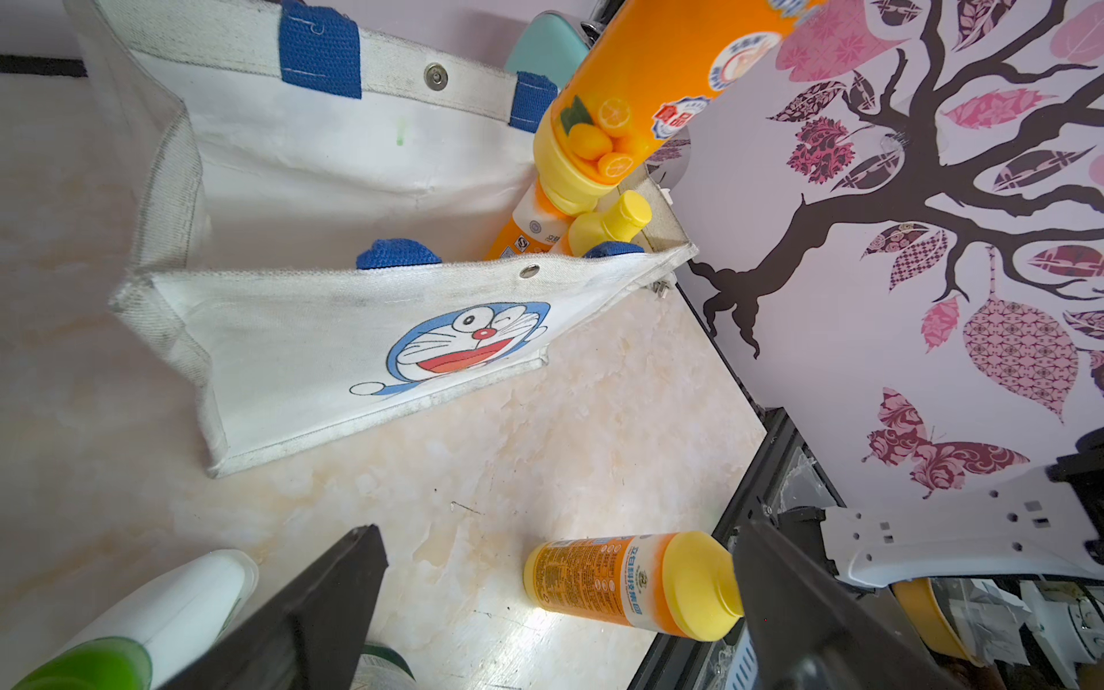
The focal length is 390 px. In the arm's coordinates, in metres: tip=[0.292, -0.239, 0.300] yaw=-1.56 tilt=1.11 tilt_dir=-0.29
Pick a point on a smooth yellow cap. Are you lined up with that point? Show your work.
Smooth yellow cap: at (699, 576)
Where the gripper would land, going straight down: (368, 576)
Gap right in the image ≈ 0.149 m
Gap up in the image ≈ -0.003 m
Image right, in the arm's axes = (cos(yaw), sin(yaw)) = (cos(-1.56), sin(-1.56)) = (0.011, -1.000)
Image up, in the arm's axes = (-sin(yaw), cos(yaw)) = (1.000, 0.011)
Move = gap right × image right + gap up × image up = 0.149 × (0.011, -1.000) + (-0.003) × (1.000, 0.011) = (-0.001, -0.149) m
Goal = tip + move = (0.292, -0.239) + (-0.001, -0.149) = (0.291, -0.388) m
Distance to move = √((-0.001)² + (-0.149)²) = 0.149 m
Lined up (within 0.02 m)? 0.149 ≥ 0.02, so no
